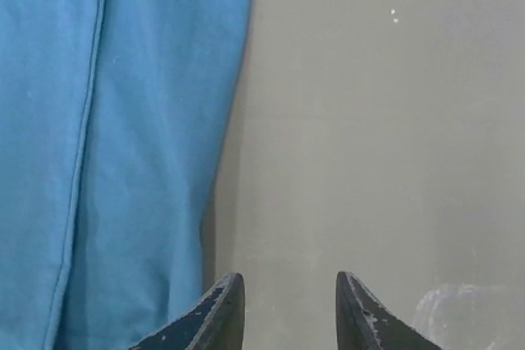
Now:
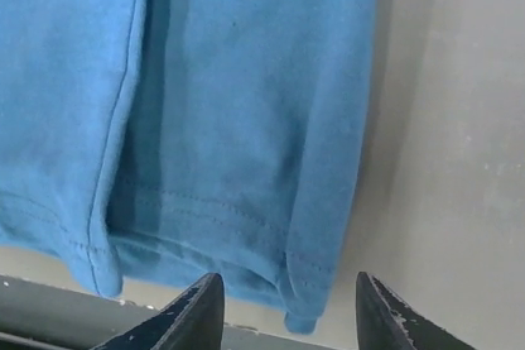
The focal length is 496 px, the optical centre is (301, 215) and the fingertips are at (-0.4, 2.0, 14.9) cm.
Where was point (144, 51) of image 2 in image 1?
[73, 250]
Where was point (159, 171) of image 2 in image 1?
[84, 323]
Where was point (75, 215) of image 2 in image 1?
out of view
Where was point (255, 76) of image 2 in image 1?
[139, 259]
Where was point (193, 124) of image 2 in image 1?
[103, 290]
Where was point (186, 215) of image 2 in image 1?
[101, 349]
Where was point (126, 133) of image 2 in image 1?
[63, 300]
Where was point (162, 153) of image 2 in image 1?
[85, 311]
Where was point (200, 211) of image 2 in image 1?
[110, 345]
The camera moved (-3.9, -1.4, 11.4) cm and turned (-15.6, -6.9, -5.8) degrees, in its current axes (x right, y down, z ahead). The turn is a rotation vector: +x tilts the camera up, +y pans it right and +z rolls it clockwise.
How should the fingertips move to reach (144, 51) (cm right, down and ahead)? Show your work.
Same point in image 1: (73, 250)
Lens distortion: small
Corrected for the turn = (73, 250) rotated by (15.6, 6.9, 5.8) degrees = (142, 95)
Shift in y = 95 - 51 = 44 px
Pixels from centre = 95 - 215 = -120 px
Depth = (focal length * move down - pixels from centre * move ahead) / shift = (496 * (-1.4) - (-120) * 11.4) / 44 = (-694.4 - (-1368)) / 44 = 673.6 / 44 = 15.3 cm
Right of the camera = (x - centre x) * depth / focal length = (144 - 301) * 15.3 / 496 = -4.8 cm
Down from the camera = (y - centre y) * depth / focal length = (51 - 215) * 15.3 / 496 = -5.1 cm
From the fingertips = (right, down, depth) - fingertips = (-4.8, -5.1, 15.3) - (-0.4, 2.0, 14.9) = (-4.4, -7.1, 0.4) cm
Between the fingers? no
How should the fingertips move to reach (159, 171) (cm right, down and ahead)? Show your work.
Same point in image 1: (84, 323)
Lens distortion: small
Corrected for the turn = (84, 323) rotated by (15.6, 6.9, 5.8) degrees = (152, 166)
Shift in x = 152 - 159 = -7 px, too small to triangulate
Depth by eye ≈ 17.2 cm
Right of the camera = (x - centre x) * depth / focal length = (159 - 301) * 17.2 / 496 = -4.9 cm
Down from the camera = (y - centre y) * depth / focal length = (171 - 215) * 17.2 / 496 = -1.5 cm
From the fingertips = (right, down, depth) - fingertips = (-4.9, -1.5, 17.2) - (-0.4, 2.0, 14.9) = (-4.5, -3.5, 2.3) cm
Between the fingers? no
